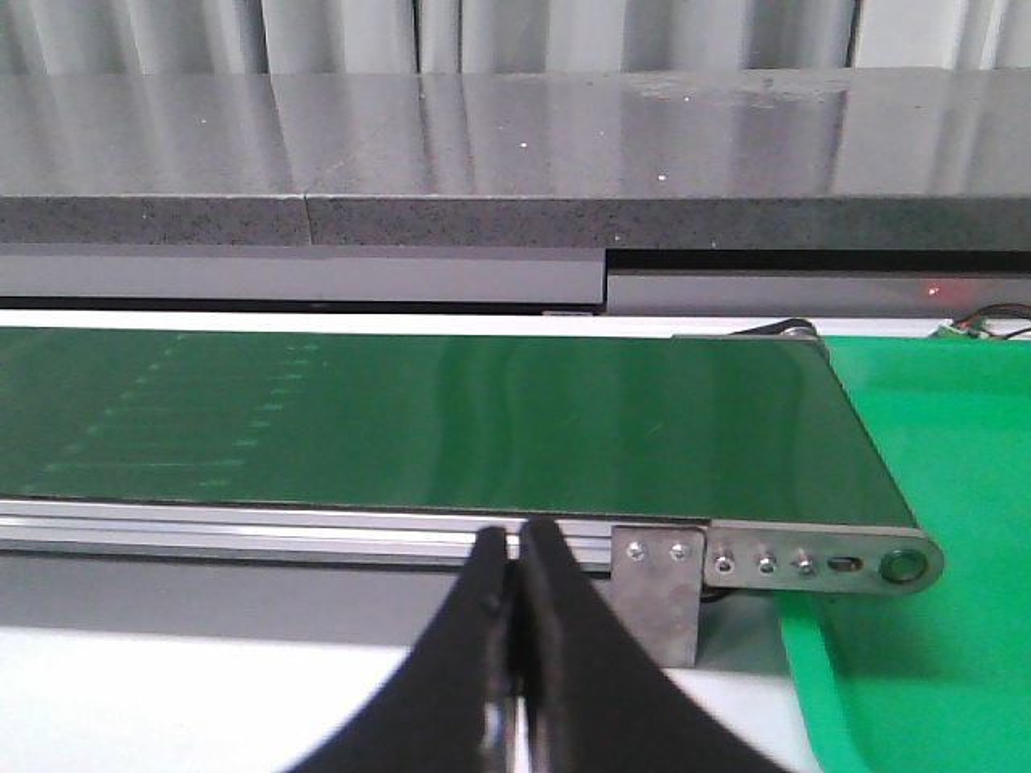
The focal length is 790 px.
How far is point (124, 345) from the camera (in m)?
0.42
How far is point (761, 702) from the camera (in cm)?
28.9
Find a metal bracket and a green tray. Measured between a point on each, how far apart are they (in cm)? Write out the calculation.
Metal bracket: pixel (656, 562), depth ≈ 28.2 cm
Green tray: pixel (914, 683), depth ≈ 29.1 cm
Difference across the image ≈ 10.6 cm
Depth difference = 29.1 − 28.2 = 0.9 cm
Total distance = √(difference across the image² + depth difference²) = √(10.6² + 0.9²) = 10.6 cm
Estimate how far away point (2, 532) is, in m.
0.31
